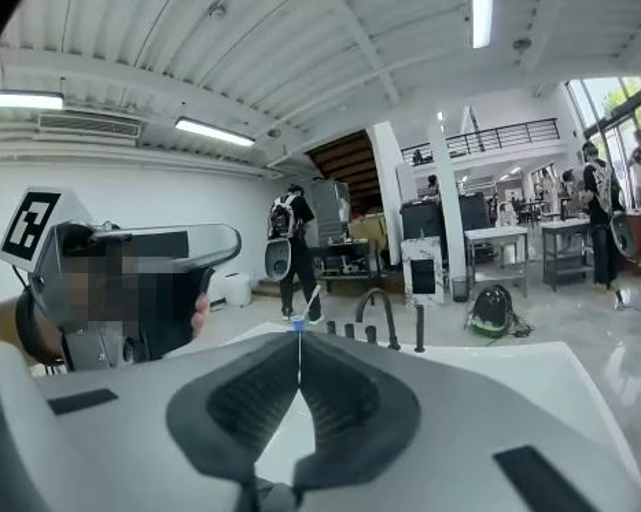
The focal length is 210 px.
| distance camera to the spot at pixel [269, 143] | 3.22 metres |
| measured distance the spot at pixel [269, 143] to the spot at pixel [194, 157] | 1.30 metres |
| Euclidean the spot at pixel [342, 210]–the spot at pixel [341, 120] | 1.47 metres |
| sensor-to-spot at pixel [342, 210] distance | 3.49 metres |
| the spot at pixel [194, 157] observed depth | 2.65 metres |
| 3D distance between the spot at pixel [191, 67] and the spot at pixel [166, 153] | 1.44 metres |
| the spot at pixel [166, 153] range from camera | 2.27 metres |
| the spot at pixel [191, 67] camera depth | 1.27 metres |
